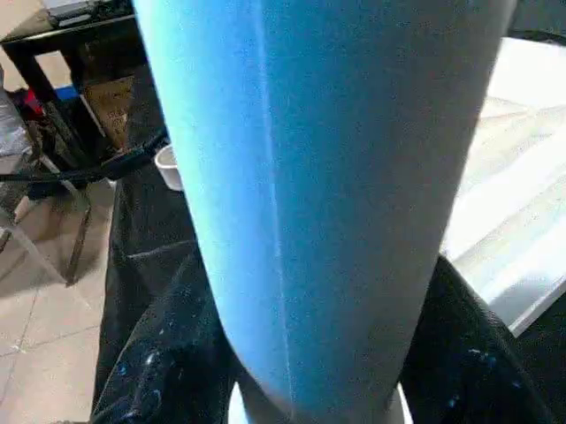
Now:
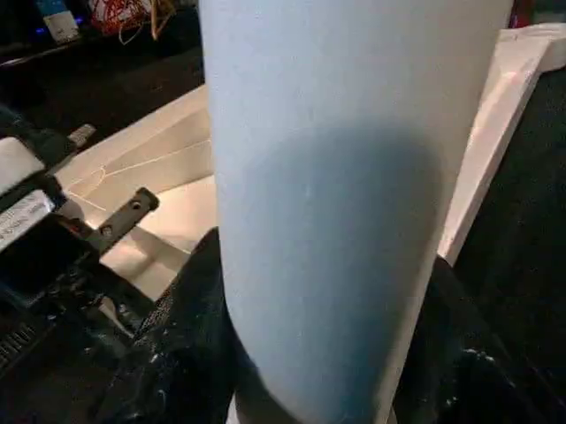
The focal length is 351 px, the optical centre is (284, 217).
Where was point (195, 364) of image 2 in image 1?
on the gripper
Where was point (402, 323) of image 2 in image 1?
on the gripper
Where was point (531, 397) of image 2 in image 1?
on the gripper
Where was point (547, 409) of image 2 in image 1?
on the gripper
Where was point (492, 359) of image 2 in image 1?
on the gripper
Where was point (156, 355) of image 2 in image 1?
on the gripper
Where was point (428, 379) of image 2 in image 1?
on the gripper
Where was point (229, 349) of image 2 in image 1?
on the gripper
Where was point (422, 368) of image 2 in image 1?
on the gripper
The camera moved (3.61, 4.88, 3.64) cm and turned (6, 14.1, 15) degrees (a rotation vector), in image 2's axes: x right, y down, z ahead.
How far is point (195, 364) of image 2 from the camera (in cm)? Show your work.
Match in image 1: it moves with the camera, so can't triangulate
Depth ≈ 5.8 cm
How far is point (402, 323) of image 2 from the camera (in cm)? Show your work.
Match in image 1: it moves with the camera, so can't triangulate
Depth ≈ 6.5 cm
